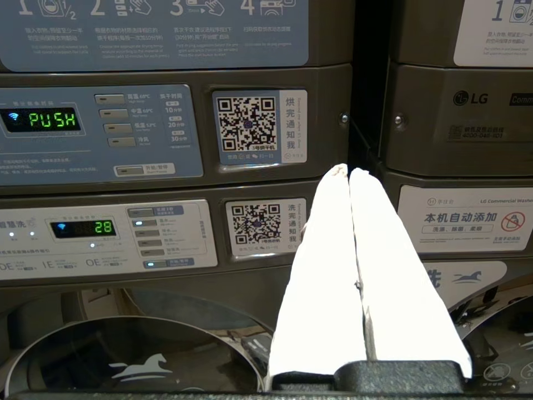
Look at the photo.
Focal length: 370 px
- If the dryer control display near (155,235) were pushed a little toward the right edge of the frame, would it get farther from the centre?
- No
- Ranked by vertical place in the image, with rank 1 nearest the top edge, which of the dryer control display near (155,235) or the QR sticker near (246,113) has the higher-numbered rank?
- The dryer control display
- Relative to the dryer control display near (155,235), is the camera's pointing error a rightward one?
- Yes
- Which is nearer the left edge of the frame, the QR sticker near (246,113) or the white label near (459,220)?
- The QR sticker
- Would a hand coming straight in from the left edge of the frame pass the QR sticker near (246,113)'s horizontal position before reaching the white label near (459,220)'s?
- Yes
